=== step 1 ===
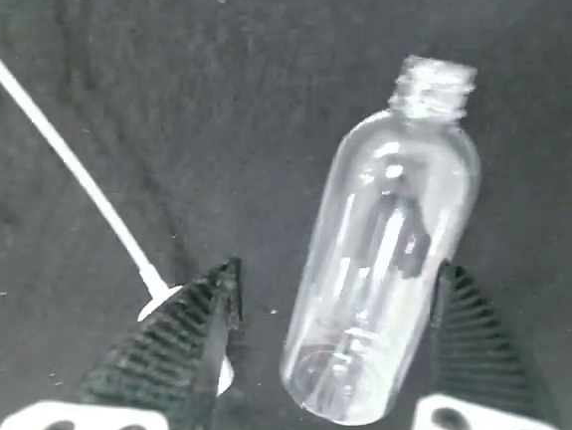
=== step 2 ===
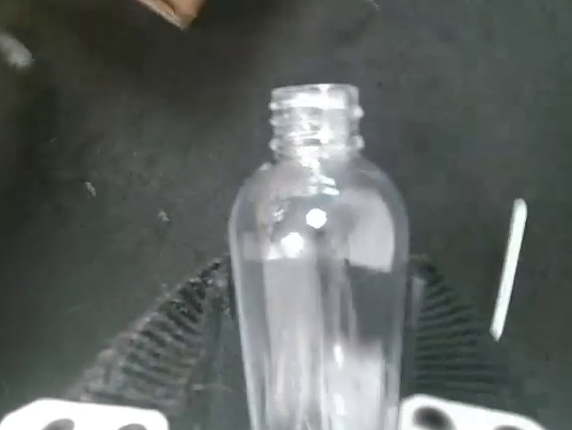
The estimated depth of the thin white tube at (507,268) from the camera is 175 millimeters.
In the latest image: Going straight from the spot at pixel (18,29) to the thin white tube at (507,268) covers 203 millimeters.
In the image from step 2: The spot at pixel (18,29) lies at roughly 162 millimeters from the camera.
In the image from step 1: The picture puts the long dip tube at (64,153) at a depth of 148 millimeters.
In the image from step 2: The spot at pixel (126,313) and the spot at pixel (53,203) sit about 52 millimeters from each other.
